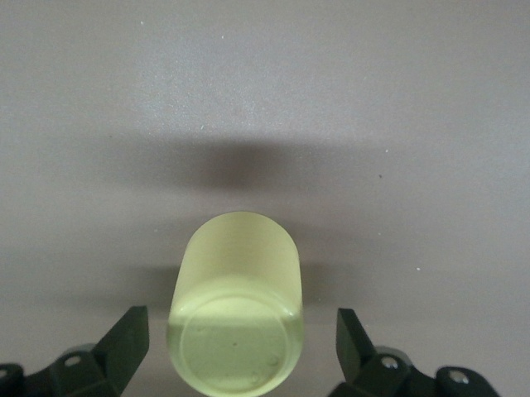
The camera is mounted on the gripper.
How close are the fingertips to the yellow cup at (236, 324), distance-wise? 37 mm
